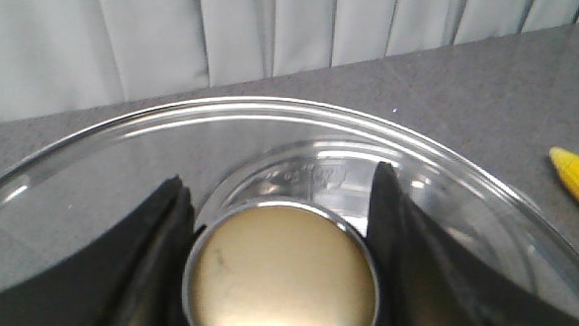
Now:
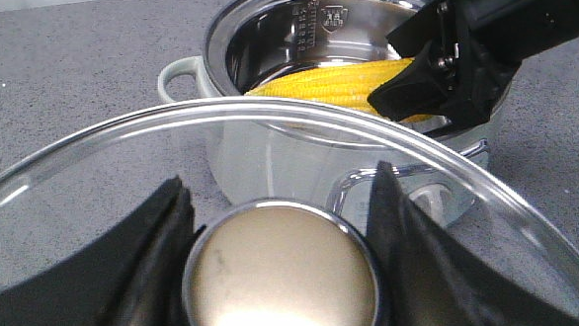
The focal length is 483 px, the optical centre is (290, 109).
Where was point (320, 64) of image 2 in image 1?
hidden
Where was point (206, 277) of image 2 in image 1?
moved
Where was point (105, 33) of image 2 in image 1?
hidden
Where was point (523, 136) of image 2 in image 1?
hidden
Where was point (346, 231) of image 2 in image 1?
moved
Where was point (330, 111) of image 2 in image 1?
moved
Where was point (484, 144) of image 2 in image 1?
out of view
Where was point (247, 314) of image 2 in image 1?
moved
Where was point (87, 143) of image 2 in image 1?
moved
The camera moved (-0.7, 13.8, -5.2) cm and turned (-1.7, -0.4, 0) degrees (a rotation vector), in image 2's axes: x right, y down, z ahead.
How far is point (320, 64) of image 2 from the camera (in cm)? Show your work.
In image 1: hidden, so can't triangulate
Depth ≈ 48.9 cm
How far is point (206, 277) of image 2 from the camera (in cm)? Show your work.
In image 1: it moved, so can't triangulate
Depth ≈ 9.4 cm
